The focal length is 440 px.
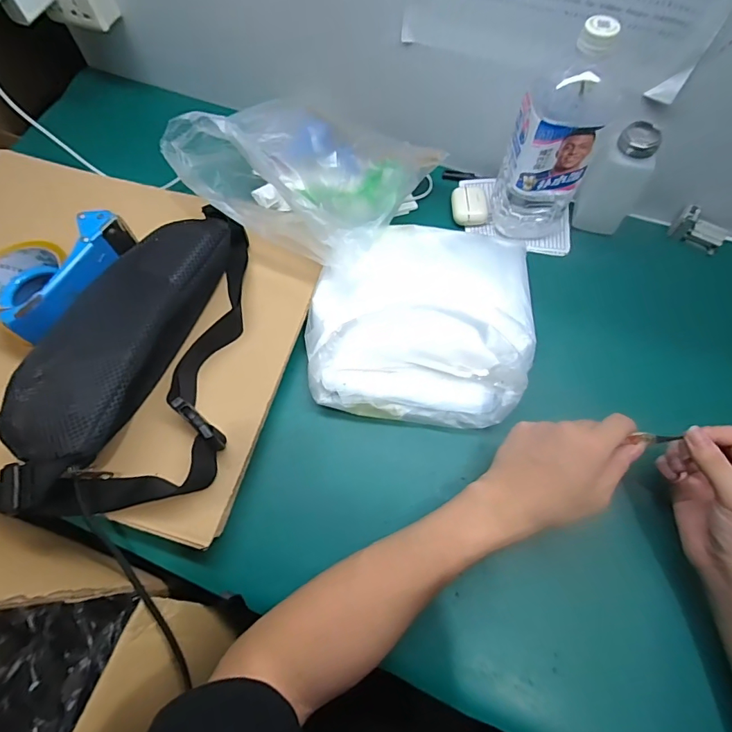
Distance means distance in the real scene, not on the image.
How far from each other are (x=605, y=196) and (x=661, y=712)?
0.513 m

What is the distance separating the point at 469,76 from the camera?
20.04 inches

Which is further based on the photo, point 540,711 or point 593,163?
point 593,163

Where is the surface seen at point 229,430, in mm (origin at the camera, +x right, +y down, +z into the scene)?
(-132, 63, 424)

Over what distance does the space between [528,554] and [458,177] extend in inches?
18.61

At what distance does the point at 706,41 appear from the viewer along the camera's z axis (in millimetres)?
402

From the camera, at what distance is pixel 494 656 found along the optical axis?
0.371 m

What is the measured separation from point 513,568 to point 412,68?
0.548m

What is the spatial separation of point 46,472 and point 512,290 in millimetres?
457

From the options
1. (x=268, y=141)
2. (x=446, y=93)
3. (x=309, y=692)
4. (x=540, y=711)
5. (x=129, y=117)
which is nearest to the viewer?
(x=309, y=692)

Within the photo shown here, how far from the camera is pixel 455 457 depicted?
1.446 ft

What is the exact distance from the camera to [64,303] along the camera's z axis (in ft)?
1.413

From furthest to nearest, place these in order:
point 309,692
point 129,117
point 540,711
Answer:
point 129,117 → point 540,711 → point 309,692

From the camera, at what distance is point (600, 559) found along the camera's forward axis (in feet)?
1.324

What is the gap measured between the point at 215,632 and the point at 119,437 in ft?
0.678

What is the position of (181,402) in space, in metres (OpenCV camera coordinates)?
(-0.170, 0.033, 0.404)

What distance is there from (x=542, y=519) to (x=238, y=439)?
0.905ft

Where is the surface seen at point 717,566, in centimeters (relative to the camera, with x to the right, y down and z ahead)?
(27.9, 15.9, 34.9)

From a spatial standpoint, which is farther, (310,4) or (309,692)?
(310,4)

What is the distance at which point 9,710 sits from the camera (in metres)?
0.494

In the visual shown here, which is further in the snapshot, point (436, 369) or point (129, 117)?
point (129, 117)

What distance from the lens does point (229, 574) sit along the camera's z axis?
1.295 feet

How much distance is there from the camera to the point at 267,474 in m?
0.432
